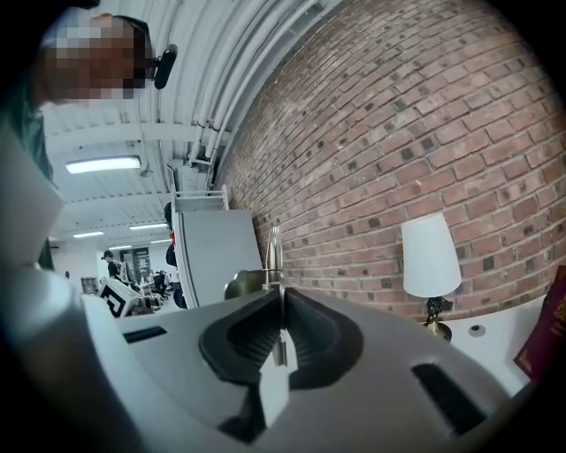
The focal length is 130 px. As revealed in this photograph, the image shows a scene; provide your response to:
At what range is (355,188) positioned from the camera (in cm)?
47.7

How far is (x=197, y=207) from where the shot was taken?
1512 mm

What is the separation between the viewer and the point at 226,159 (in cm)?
168.5

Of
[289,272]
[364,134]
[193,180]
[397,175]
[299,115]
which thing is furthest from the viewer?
[193,180]

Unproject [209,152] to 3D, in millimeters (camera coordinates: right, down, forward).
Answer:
(-981, -910, 1477)

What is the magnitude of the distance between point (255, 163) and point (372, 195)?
945 mm

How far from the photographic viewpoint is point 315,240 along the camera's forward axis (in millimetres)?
659

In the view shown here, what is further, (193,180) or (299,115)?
(193,180)

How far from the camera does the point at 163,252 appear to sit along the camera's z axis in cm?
383.8

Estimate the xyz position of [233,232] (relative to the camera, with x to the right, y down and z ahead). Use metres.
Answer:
(-0.368, 0.069, 0.909)

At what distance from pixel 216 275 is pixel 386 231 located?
0.92m

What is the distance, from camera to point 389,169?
370 millimetres

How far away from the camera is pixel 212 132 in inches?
47.52

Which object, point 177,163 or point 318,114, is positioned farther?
point 177,163

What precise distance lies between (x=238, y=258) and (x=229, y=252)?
0.07 meters

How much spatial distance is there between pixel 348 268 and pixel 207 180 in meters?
2.42

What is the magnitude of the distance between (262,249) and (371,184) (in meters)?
0.92

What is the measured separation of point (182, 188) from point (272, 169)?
7.715ft

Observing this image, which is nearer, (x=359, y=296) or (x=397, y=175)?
(x=397, y=175)

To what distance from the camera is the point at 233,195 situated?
1.51 m

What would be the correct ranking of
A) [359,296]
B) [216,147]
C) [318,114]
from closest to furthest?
[359,296] < [318,114] < [216,147]

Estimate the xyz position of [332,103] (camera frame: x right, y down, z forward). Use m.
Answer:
(0.226, -0.556, 0.479)

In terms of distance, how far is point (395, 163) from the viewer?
13.79 inches
